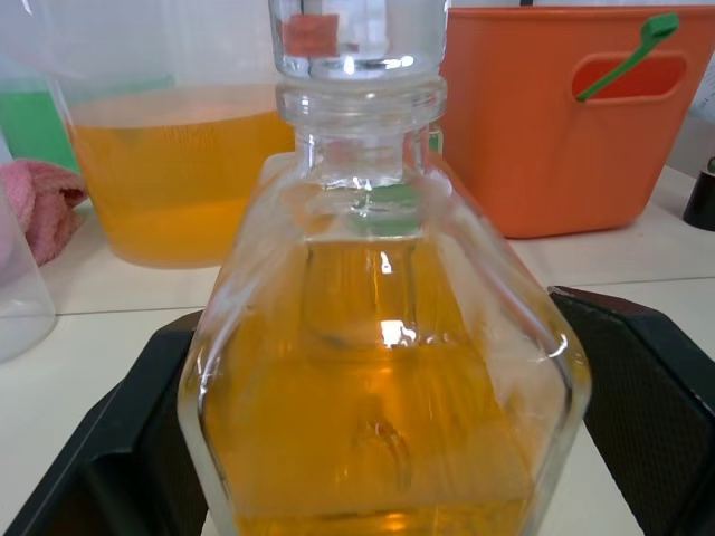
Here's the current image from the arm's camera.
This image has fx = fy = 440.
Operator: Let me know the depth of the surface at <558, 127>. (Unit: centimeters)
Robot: 27.2
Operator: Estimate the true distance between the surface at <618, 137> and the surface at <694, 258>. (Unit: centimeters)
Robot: 10.3
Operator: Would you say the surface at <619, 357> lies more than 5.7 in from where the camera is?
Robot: nope
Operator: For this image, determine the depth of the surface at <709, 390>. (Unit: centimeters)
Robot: 5.8
